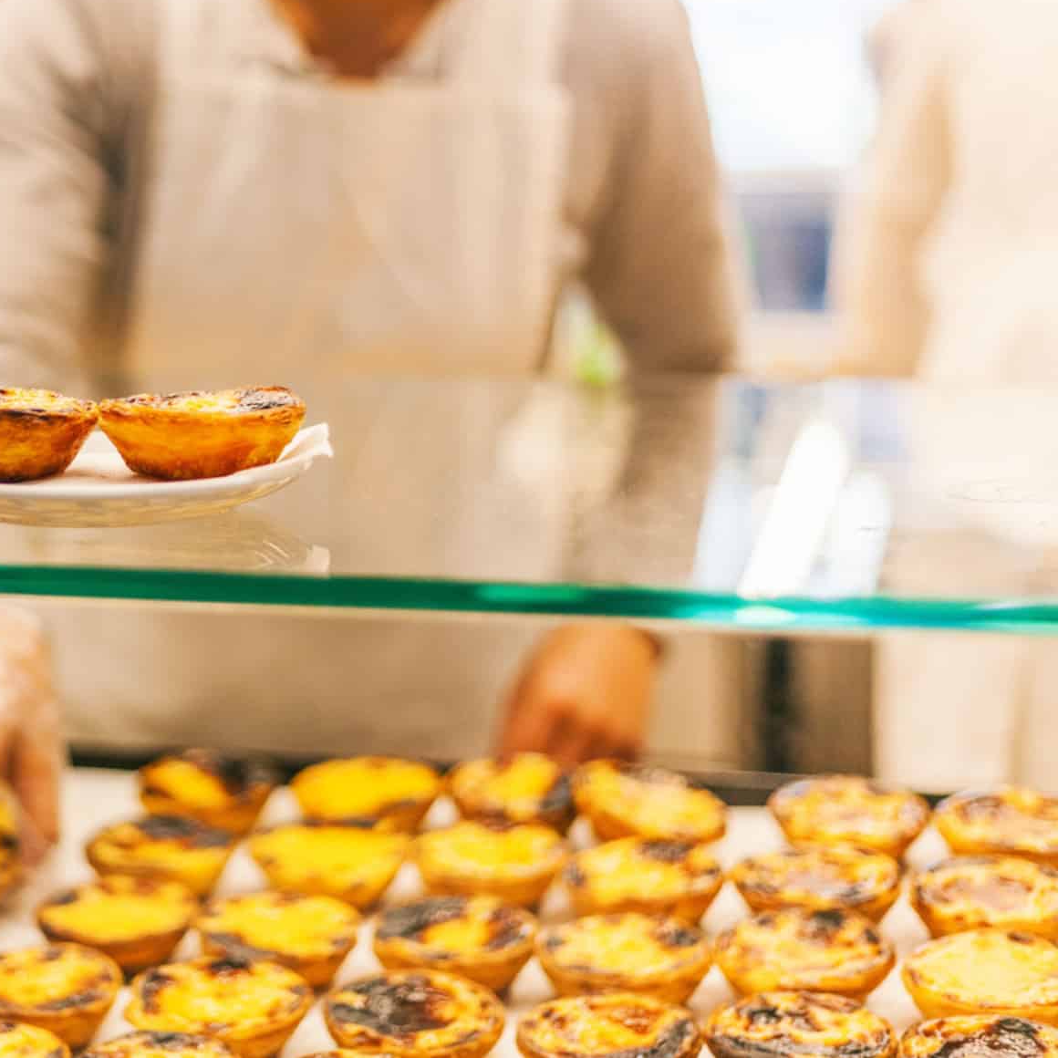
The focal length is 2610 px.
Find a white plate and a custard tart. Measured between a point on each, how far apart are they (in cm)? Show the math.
White plate: pixel (85, 483), depth ≈ 94.0 cm
Custard tart: pixel (202, 430), depth ≈ 94.6 cm
Offset in the image plane ≈ 4.7 cm
Depth offset = 94.6 − 94.0 = 0.6 cm
Distance = √(offset in the image plane² + depth offset²) = √(4.7² + 0.6²) = 4.7 cm
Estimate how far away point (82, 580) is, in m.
0.882
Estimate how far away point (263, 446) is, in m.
0.960
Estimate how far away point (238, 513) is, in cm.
95.0
